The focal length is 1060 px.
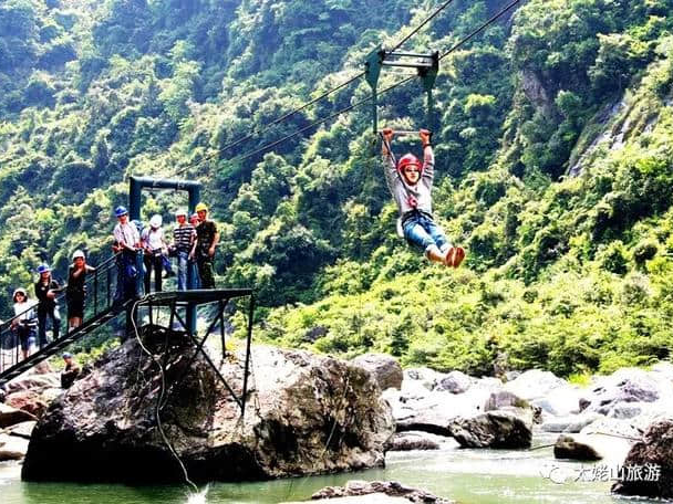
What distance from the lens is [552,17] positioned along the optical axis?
56.6m

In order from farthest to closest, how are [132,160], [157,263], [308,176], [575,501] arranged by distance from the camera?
[132,160] > [308,176] > [157,263] > [575,501]

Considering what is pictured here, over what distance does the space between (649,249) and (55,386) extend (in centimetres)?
2105

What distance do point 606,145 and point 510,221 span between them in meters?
5.53

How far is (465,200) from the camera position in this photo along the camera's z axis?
185 feet

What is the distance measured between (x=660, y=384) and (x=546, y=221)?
26.6 metres

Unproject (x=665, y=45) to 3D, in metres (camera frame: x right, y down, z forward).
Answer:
(15.55, -9.75, 50.19)

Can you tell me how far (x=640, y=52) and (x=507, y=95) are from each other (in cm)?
1042

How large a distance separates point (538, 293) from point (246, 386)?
2641 centimetres

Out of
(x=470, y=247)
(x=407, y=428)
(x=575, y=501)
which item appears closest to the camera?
(x=575, y=501)

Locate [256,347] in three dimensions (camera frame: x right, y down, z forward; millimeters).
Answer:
(-1222, 1458, 16149)

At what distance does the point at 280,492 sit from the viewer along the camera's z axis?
13.6 metres

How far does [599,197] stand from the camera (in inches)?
1758

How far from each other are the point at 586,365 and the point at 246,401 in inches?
722

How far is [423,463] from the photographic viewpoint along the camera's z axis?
1637 cm

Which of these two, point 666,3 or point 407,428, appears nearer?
point 407,428

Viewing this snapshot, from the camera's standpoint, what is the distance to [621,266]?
129 ft

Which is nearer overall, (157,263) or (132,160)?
(157,263)

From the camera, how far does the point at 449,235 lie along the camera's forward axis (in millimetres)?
52536

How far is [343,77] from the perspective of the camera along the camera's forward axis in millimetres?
71879

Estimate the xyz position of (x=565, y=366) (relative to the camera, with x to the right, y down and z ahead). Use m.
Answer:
(6.83, 3.42, 31.73)

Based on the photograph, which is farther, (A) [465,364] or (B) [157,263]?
(A) [465,364]

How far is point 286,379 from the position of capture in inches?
601
